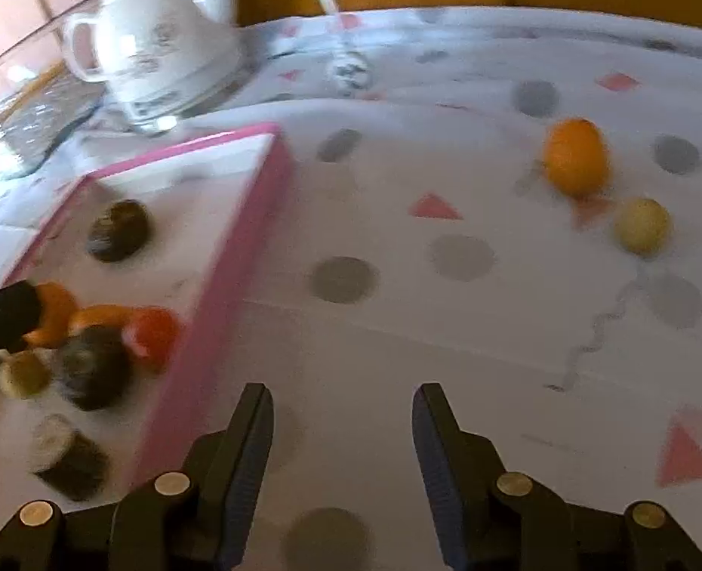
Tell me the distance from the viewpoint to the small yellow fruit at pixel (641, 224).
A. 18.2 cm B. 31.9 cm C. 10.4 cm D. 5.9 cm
A.
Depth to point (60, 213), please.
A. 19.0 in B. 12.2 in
B.
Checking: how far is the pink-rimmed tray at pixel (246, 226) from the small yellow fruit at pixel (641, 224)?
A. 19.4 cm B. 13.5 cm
A.
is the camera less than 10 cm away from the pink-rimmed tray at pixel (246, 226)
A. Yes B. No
B.
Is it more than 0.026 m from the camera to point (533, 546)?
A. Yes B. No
A.
